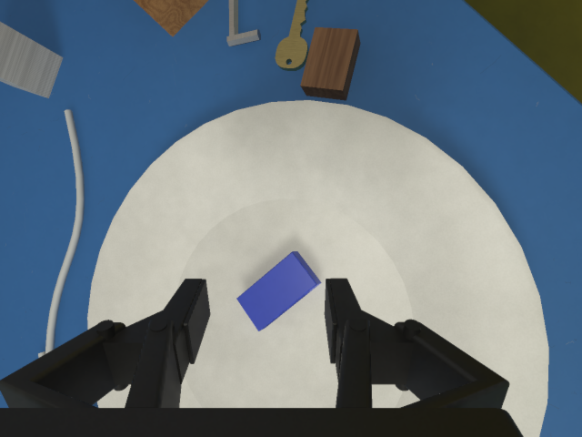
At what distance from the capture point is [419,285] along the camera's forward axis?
0.187m

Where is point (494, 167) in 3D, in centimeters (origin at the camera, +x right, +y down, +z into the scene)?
(11.0, -2.7, 18.7)

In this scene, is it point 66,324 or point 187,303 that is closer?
point 187,303

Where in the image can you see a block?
[278,290]

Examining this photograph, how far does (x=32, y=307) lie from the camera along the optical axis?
27.9 centimetres

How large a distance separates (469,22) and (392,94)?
0.186 ft

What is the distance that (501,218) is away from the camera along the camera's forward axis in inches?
6.52

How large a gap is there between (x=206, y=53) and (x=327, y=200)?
143 mm

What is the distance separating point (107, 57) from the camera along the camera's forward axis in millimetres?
279

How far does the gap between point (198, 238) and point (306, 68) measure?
0.129m

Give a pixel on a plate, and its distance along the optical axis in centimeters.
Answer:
(341,225), 20.5 centimeters

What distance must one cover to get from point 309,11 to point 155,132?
13.8 centimetres

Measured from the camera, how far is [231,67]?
24.3 cm

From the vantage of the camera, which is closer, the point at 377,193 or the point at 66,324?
the point at 377,193

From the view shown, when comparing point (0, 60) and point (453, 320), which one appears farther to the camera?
point (0, 60)

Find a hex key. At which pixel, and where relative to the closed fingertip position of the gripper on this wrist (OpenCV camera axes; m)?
(234,28), offset (-0.030, -0.159, 0.112)

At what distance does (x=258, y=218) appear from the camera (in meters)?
0.222

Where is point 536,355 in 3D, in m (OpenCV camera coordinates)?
(0.111, 0.062, 0.157)

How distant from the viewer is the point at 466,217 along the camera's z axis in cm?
17.3

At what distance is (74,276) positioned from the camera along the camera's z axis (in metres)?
0.269
